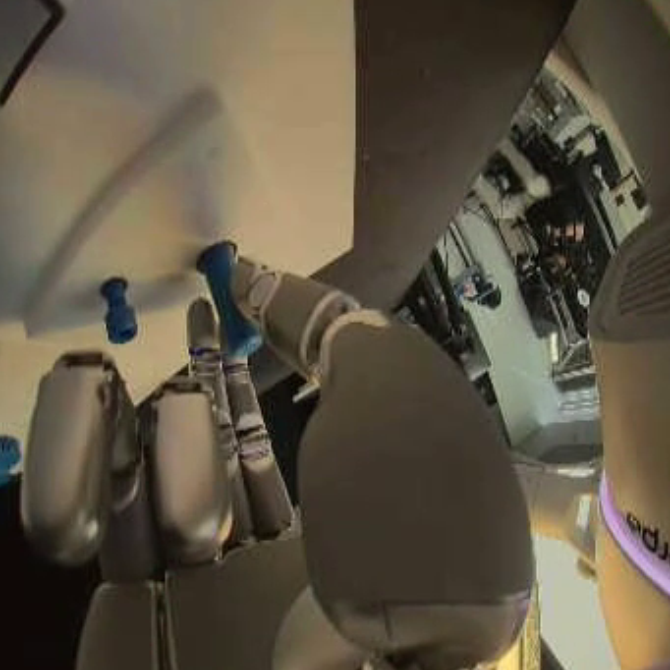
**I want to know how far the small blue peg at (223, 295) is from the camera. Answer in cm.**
The small blue peg at (223, 295) sits about 11.6 cm away.

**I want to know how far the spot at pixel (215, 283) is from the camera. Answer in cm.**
The spot at pixel (215, 283) sits about 11.4 cm away.

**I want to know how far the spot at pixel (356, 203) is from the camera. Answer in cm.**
The spot at pixel (356, 203) sits about 17.4 cm away.

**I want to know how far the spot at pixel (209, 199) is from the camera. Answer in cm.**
The spot at pixel (209, 199) sits about 9.7 cm away.

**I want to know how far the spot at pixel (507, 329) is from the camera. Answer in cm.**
The spot at pixel (507, 329) sits about 254.7 cm away.

